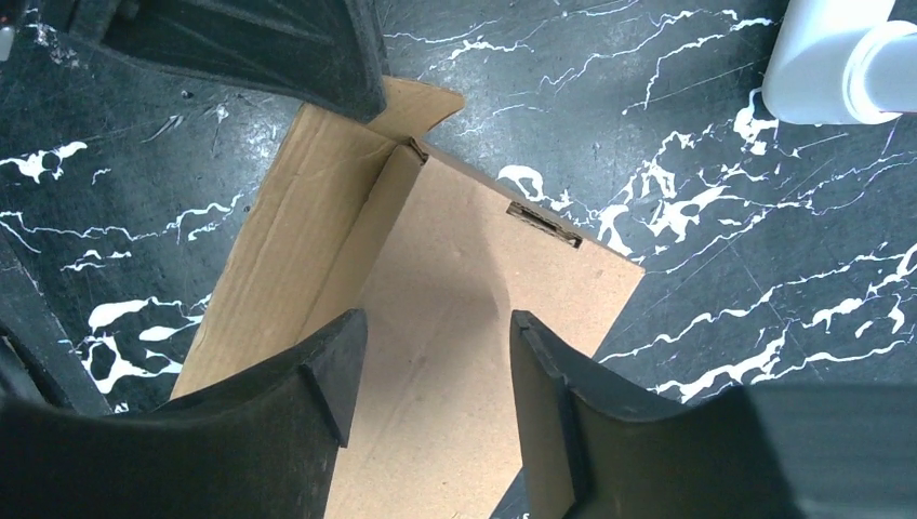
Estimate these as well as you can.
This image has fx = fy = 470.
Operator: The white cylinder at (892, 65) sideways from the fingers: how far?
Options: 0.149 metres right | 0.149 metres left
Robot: 0.149 metres right
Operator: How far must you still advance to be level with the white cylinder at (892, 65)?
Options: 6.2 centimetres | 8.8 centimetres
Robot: 6.2 centimetres
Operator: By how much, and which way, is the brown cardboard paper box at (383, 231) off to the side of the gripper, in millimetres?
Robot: 17 millimetres left
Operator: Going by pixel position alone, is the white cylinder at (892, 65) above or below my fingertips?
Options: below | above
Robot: above
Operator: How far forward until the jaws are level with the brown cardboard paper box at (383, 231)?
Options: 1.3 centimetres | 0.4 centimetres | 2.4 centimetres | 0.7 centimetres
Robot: 2.4 centimetres
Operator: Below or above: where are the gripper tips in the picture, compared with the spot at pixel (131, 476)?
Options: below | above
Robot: above
